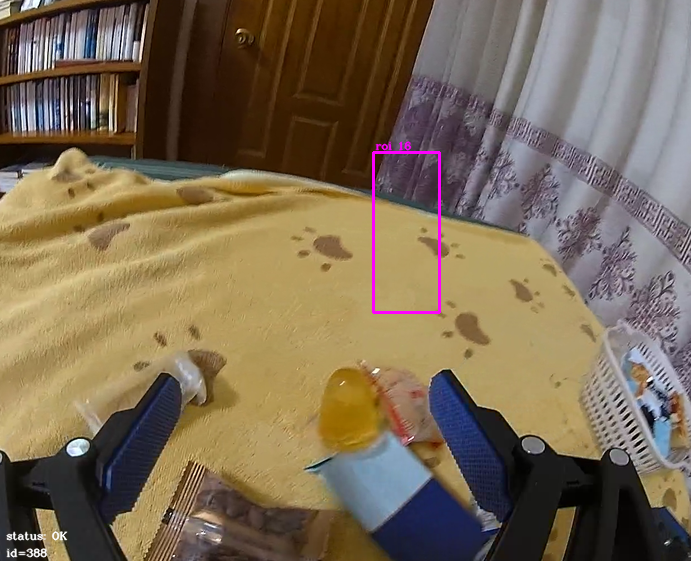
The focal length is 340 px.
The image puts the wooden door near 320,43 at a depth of 39.4 inches.
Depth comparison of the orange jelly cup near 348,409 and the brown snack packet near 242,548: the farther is the orange jelly cup.
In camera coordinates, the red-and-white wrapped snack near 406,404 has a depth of 7.2 inches.
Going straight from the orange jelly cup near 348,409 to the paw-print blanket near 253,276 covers 6.1 inches.
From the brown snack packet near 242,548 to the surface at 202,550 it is 0.7 inches.
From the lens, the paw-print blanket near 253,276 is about 11.2 inches away.
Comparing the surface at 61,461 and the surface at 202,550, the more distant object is the surface at 202,550.
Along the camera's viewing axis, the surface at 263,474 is 6.4 inches out.
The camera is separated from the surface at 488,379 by 10.6 inches.
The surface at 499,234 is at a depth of 19.9 inches.
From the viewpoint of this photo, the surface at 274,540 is 4.9 inches away.
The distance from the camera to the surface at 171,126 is 42.9 inches.
